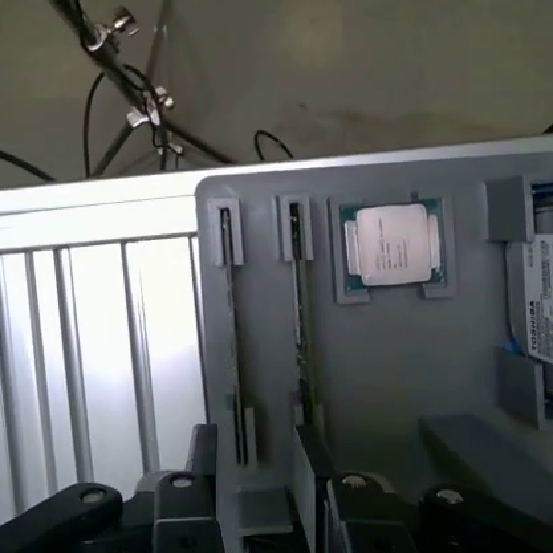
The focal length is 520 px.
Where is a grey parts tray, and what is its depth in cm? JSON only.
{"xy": [402, 354], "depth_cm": 29.1}
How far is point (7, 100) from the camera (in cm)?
118.3
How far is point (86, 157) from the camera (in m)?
1.17
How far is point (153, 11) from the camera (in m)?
1.16
